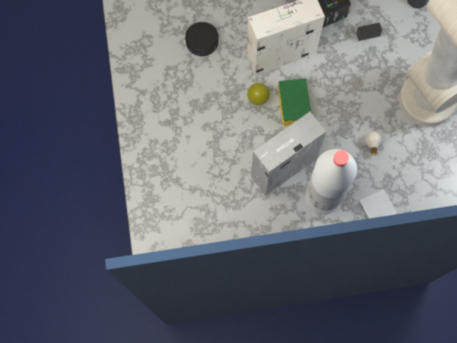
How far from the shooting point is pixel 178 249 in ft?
4.46

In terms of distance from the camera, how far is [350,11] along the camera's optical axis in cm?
189.2

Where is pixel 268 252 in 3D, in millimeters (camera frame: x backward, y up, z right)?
(-1441, -162, 79)

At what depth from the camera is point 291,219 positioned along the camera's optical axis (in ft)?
5.69

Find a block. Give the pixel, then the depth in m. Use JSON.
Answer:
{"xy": [368, 31], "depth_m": 1.837}

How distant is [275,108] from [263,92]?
0.07m

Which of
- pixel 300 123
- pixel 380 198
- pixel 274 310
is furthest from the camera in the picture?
pixel 274 310

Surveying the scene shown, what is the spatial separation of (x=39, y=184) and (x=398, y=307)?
135.9 cm

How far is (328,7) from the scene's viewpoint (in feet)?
5.96

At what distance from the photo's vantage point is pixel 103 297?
253.3 centimetres

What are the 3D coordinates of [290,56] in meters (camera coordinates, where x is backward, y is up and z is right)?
(-1.810, 0.289, 0.156)

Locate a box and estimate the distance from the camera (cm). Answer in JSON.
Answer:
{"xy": [287, 153], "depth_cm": 157.0}

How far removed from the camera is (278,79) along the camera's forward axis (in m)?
1.84

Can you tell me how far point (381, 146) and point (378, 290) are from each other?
34.20 inches

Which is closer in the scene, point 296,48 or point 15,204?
point 296,48

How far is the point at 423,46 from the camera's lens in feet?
6.11

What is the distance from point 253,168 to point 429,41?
596mm

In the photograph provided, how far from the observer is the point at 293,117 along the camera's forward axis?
5.794ft
